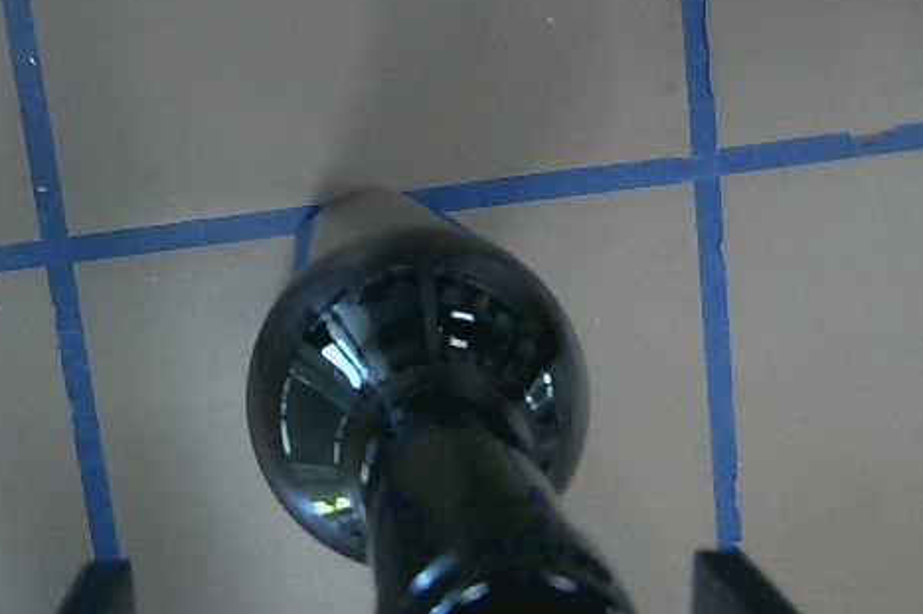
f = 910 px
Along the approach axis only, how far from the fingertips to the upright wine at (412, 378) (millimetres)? 12
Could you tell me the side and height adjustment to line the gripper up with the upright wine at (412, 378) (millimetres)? 1 to the right, 32 up
